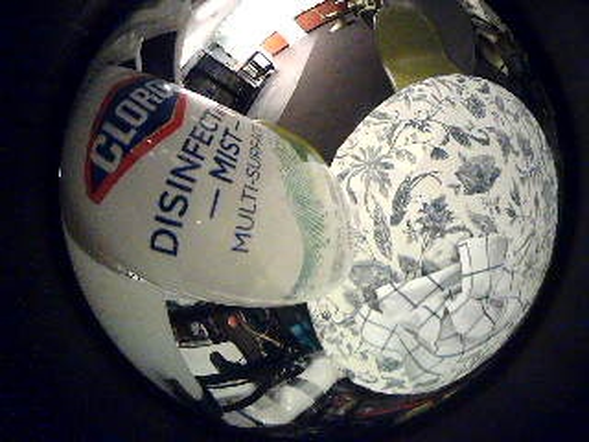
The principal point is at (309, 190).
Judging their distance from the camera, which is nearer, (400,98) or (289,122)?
(400,98)

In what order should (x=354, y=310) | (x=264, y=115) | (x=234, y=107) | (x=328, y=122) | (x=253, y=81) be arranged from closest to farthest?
(x=354, y=310) → (x=328, y=122) → (x=264, y=115) → (x=234, y=107) → (x=253, y=81)

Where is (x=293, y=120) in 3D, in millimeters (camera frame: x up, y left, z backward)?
(1045, 304, -2090)

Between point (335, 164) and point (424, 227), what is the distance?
242mm

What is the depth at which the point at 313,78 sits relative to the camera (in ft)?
7.260

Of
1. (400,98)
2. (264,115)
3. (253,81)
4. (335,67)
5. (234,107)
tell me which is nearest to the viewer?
(400,98)

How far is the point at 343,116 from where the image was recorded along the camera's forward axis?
1577 mm

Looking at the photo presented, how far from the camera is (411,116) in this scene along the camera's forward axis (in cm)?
26.4

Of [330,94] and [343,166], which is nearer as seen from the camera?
[343,166]

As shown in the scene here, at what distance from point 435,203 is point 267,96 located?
12.041ft

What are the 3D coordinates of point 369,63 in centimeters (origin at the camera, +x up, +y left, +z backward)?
(189.0, -87.1, -159.0)

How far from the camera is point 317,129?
5.750 ft

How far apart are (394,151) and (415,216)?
141 mm

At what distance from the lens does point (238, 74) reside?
2426 mm

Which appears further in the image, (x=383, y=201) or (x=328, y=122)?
(x=328, y=122)

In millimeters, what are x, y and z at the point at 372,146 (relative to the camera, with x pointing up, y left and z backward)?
(93, -141, -304)

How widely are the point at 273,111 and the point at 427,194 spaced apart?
109.91 inches

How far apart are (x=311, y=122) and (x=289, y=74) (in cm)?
198.0

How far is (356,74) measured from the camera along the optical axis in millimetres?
1665

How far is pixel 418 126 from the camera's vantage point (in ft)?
0.822

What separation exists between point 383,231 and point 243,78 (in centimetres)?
405.2

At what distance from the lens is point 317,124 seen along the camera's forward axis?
1785 mm

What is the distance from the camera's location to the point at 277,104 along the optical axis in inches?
95.91
